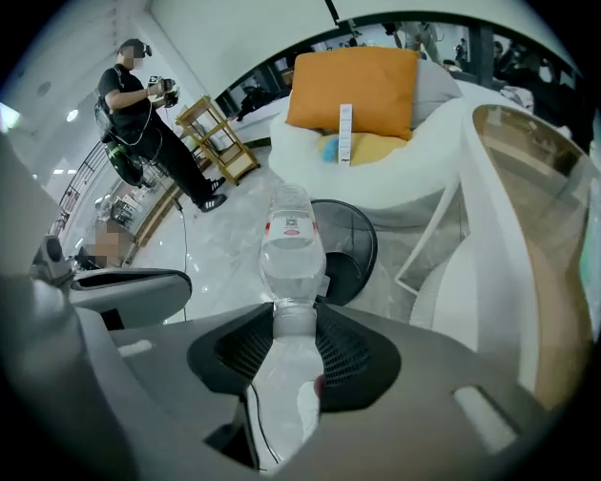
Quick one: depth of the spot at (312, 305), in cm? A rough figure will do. I'd say 11 centimetres.
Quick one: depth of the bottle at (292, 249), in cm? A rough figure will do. I'd say 12 centimetres.
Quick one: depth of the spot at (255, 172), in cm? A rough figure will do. I'd say 112 centimetres.
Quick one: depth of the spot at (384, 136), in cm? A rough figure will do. I'd say 41 centimetres.
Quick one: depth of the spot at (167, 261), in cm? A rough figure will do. I'd say 99 centimetres.
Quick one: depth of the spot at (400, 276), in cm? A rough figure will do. I'd say 37 centimetres.
